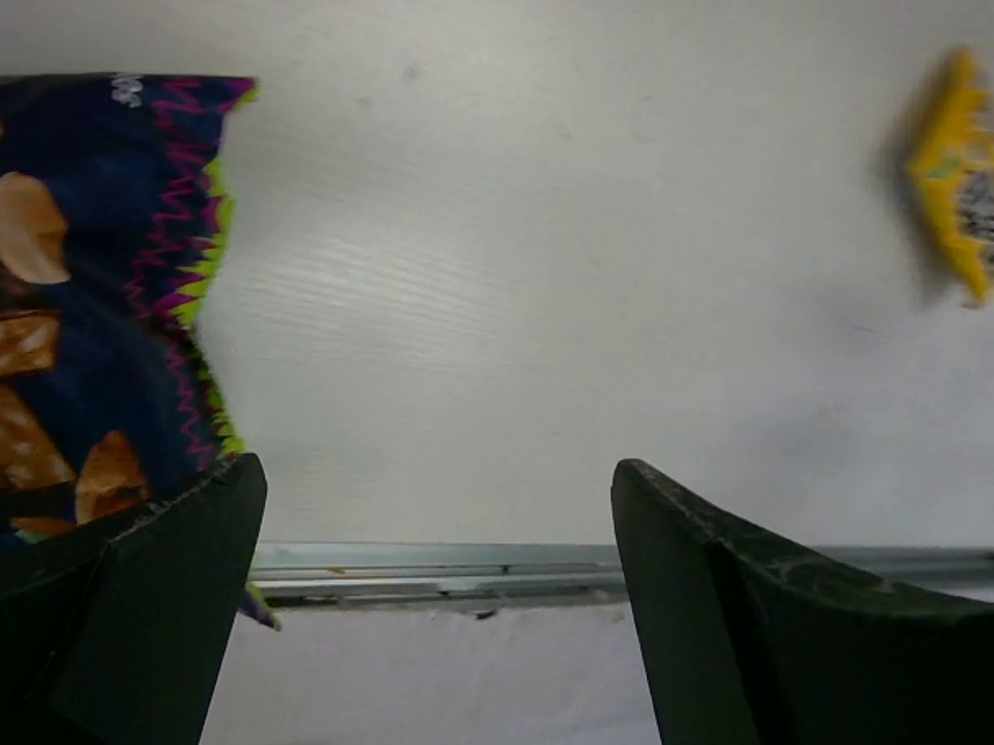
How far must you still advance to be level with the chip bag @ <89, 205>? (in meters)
About 0.052 m
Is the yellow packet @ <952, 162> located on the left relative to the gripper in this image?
No
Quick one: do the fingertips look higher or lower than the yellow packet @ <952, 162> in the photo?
Lower
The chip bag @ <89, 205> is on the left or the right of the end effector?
Left
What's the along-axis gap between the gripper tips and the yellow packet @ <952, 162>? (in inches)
About 7.9 in
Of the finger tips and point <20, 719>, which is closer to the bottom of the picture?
Point <20, 719>
